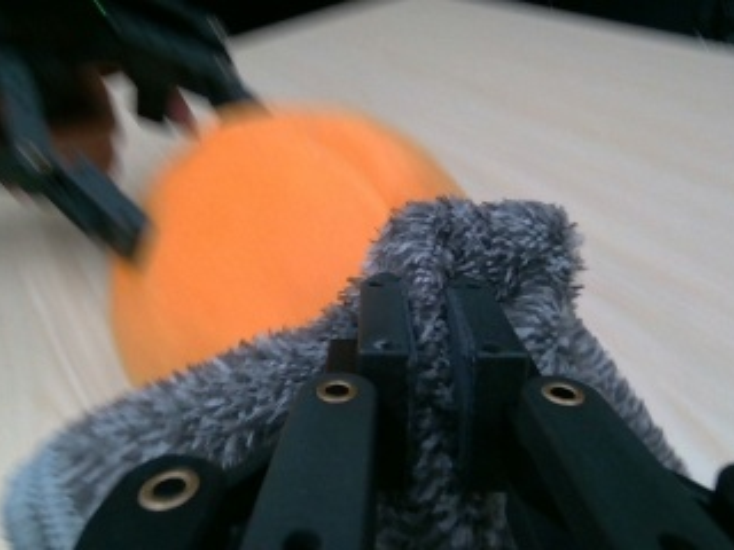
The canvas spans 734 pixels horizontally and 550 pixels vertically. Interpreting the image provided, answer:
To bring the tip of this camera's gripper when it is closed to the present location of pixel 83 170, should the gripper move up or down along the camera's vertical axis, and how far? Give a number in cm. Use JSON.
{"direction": "up", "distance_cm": 4.0}

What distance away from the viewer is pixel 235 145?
0.165 m

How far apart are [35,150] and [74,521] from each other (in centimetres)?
13.0

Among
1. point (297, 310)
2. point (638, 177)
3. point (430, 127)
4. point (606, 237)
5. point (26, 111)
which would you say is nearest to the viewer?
point (297, 310)

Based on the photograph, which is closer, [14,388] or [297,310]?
[297,310]

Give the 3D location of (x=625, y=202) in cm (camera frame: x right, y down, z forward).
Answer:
(13.9, -3.9, 26.6)

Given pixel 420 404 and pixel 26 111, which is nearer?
pixel 420 404

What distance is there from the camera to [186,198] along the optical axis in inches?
6.36

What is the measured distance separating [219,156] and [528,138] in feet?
0.756

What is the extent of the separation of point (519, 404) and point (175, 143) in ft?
1.187

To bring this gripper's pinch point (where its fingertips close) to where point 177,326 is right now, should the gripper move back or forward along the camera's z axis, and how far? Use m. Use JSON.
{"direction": "forward", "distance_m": 0.029}

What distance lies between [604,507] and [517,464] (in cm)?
2.1

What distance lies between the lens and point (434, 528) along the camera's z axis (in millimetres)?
78

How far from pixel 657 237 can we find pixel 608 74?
0.683 feet

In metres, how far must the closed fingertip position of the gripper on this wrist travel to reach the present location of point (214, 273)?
0.061

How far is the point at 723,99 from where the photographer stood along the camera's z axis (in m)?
0.342

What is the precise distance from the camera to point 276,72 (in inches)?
18.13

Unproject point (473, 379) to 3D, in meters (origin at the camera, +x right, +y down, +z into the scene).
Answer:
(0.016, 0.015, 0.073)

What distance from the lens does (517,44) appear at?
1.495 ft

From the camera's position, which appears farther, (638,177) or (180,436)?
(638,177)

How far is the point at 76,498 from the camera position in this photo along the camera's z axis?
0.253 ft

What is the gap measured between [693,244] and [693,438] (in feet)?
0.360

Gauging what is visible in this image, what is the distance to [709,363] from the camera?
7.37 inches

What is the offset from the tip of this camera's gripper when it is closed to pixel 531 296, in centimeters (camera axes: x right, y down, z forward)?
(2.8, -0.2, 0.1)

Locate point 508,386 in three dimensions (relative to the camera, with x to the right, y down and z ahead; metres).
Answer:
(0.021, 0.016, 0.073)

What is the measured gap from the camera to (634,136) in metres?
0.317

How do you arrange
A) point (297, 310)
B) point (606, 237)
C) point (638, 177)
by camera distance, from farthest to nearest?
point (638, 177), point (606, 237), point (297, 310)
